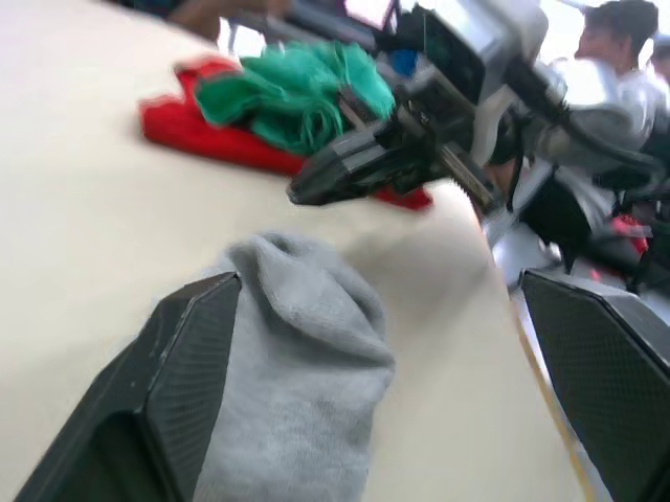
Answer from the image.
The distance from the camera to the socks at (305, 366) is 13cm.
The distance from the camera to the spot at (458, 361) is 22cm.
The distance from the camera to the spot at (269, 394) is 12cm.
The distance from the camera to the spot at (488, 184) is 21cm.
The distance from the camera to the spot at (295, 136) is 33cm.
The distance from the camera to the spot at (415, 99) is 19cm.
